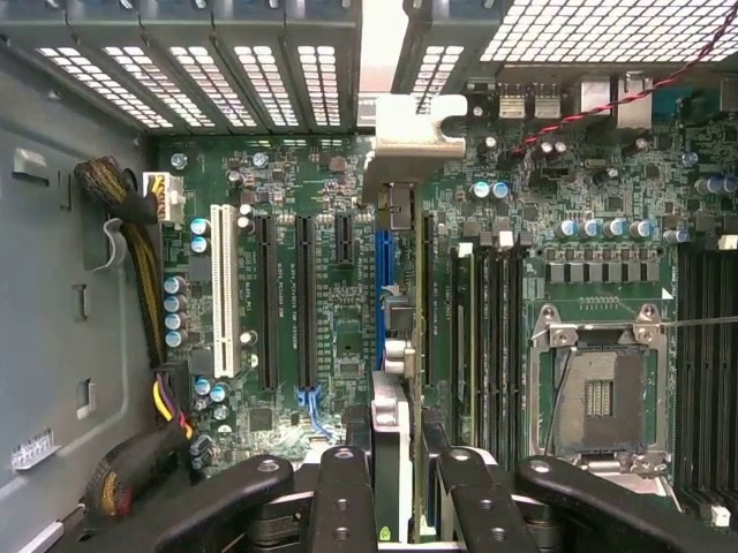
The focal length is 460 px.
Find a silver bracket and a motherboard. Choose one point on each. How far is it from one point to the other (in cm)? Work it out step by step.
Silver bracket: at (119, 247), depth ~ 19.1 cm
Motherboard: at (551, 244), depth ~ 24.1 cm
Offset in the image plane ~ 20.3 cm
Depth offset = 24.1 - 19.1 = 5.0 cm
Distance = sqrt(offset in the image plane**2 + depth offset**2) = sqrt(20.3**2 + 5.0**2) = 20.9 cm
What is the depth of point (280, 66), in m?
0.155
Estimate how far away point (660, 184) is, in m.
0.242
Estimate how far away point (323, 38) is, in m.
0.136
